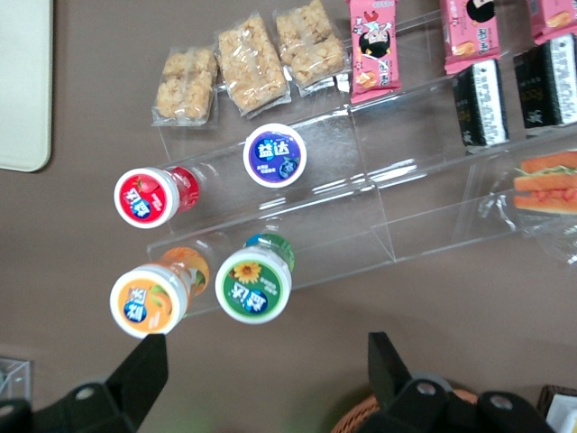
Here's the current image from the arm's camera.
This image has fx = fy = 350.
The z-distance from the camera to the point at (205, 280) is 33.1cm.
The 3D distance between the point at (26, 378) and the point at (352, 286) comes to 53.2cm.
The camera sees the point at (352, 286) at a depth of 48.8cm.
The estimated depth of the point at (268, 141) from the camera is 29.7cm.
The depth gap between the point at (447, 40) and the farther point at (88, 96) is 9.4cm.
